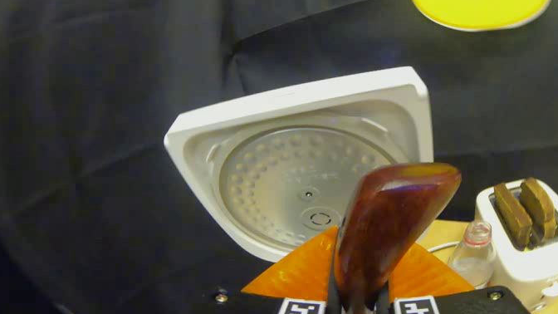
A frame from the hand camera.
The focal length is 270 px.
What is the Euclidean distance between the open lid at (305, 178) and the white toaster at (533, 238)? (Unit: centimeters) about 26.7 cm
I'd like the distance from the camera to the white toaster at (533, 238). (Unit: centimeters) about 18.4 cm
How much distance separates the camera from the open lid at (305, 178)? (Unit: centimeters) about 21.4 cm
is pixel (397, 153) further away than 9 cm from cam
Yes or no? yes
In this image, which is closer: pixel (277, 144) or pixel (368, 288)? pixel (368, 288)
